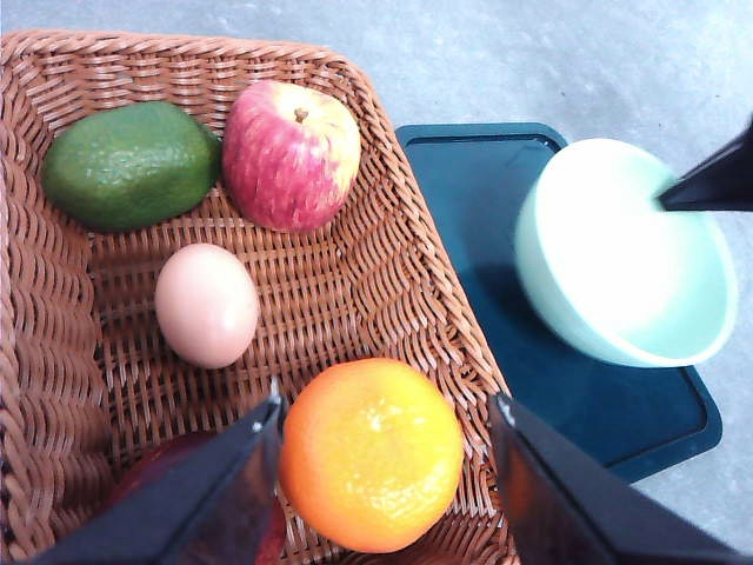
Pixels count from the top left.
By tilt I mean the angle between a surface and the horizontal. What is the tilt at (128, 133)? 10 deg
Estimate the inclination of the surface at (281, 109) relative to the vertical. 78 deg
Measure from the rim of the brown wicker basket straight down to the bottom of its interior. 5.4cm
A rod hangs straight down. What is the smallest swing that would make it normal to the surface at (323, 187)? 69 deg
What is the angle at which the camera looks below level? 56 deg
